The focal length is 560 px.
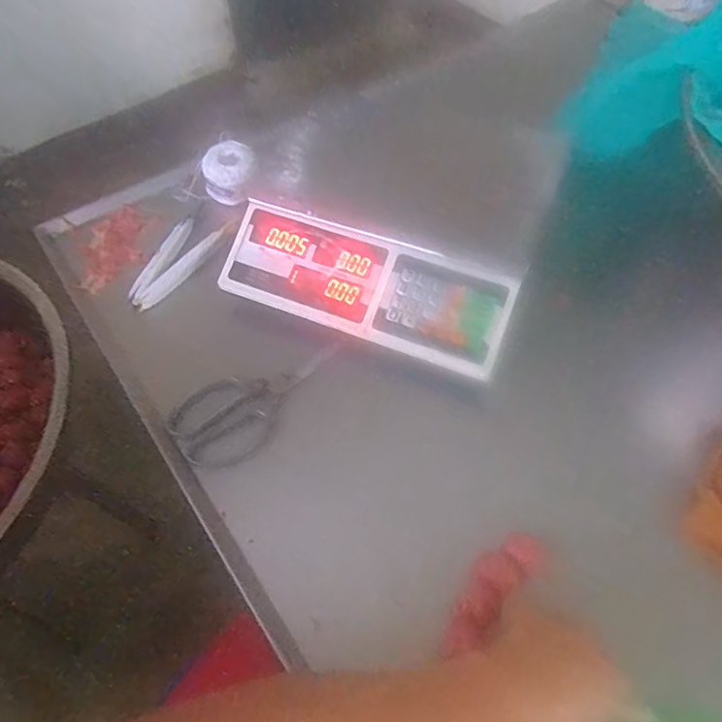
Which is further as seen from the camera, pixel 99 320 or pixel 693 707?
pixel 99 320

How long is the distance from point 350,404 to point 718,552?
0.36 m

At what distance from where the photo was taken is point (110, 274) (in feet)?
2.21

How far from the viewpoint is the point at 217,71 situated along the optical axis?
6.446 feet

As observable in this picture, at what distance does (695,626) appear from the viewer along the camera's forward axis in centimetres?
48.5

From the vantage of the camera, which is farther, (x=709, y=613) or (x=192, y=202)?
(x=192, y=202)

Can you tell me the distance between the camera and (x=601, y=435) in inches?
32.25

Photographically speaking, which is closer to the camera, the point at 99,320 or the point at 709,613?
the point at 709,613

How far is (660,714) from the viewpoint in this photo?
0.47m

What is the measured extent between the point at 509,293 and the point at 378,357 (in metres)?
0.15

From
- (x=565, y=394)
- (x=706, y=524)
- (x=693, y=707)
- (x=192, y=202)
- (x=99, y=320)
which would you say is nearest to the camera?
(x=693, y=707)

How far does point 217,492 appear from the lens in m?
0.54

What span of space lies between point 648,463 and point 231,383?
1.909 feet

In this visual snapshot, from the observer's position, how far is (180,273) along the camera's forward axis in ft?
2.23

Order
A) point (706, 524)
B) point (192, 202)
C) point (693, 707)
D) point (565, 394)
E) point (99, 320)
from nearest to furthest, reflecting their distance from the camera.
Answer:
1. point (693, 707)
2. point (706, 524)
3. point (99, 320)
4. point (192, 202)
5. point (565, 394)

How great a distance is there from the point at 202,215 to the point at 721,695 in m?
0.73

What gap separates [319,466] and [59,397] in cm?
41.1

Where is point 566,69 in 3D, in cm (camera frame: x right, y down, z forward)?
(34.5, -49.0, 93.9)

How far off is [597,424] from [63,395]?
0.75 meters

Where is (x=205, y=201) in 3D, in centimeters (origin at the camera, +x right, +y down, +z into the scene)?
(-20.3, -20.9, 72.9)

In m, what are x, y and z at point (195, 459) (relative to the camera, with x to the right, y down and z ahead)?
(-0.163, 0.097, 0.550)

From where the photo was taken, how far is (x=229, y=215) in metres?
0.72

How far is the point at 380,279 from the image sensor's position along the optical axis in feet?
1.98
